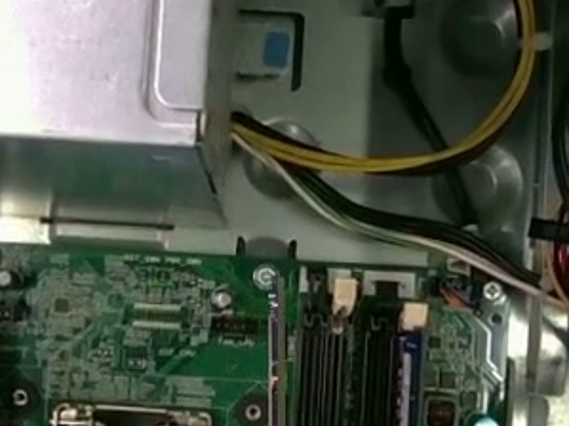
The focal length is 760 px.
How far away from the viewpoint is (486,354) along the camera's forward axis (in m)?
0.24

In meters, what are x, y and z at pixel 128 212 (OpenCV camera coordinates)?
(-0.043, 0.000, 0.209)

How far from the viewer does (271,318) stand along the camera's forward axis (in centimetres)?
23.9

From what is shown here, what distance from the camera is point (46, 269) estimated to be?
238 mm

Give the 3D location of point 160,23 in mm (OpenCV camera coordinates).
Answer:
(-17, -25, 103)

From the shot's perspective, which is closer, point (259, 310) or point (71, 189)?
point (71, 189)

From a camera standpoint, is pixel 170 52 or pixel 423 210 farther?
pixel 423 210

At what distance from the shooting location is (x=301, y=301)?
0.24 metres

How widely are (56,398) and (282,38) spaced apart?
0.459 feet

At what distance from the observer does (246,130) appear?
23.1cm

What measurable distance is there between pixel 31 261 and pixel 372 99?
124 millimetres

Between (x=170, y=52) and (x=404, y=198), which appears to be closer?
(x=170, y=52)

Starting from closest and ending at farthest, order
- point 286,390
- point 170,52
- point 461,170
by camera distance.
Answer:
1. point 170,52
2. point 286,390
3. point 461,170

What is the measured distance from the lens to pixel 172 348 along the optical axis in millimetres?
237

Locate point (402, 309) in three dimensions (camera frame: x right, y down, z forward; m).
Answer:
(0.036, 0.029, 0.230)

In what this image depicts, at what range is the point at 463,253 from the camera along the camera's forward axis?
0.24 m

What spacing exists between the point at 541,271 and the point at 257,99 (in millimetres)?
109

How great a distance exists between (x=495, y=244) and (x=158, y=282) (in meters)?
0.11

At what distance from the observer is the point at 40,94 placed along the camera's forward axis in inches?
4.00

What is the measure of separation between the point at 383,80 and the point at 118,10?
16.7 cm

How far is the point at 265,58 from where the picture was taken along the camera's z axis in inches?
10.15

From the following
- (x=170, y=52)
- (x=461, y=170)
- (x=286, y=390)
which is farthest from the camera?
(x=461, y=170)

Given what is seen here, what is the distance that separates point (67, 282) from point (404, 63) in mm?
133
